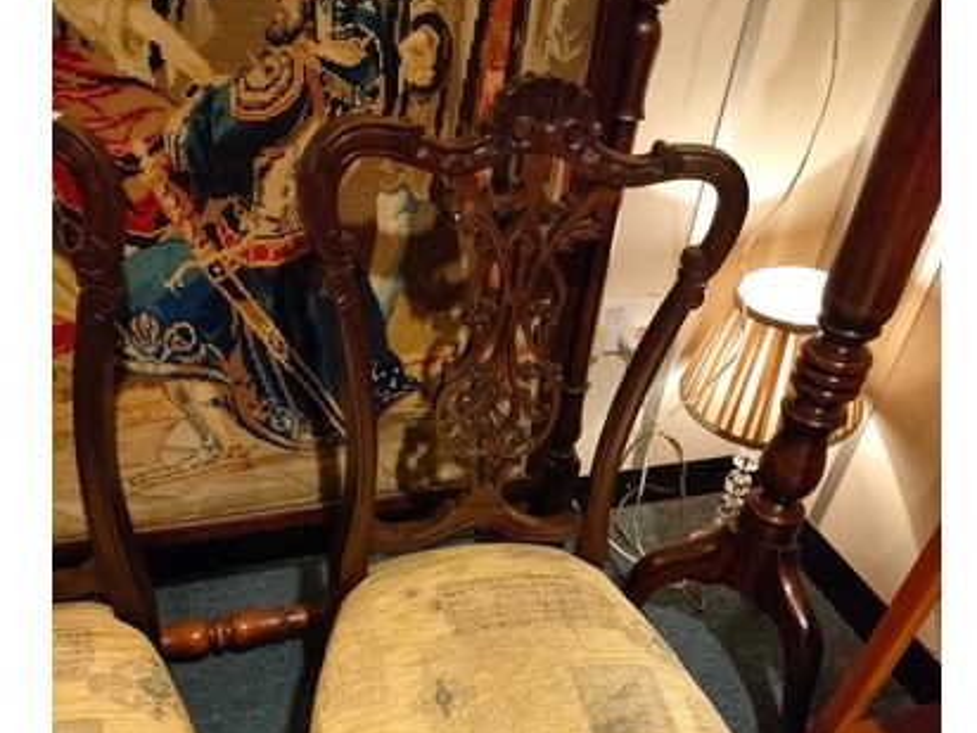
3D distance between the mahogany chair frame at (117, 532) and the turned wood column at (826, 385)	0.78 metres
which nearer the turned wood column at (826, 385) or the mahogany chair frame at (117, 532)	the mahogany chair frame
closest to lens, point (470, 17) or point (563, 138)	point (563, 138)
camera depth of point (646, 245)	1.64 metres
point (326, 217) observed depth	1.06 metres
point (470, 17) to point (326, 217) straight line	0.36 metres
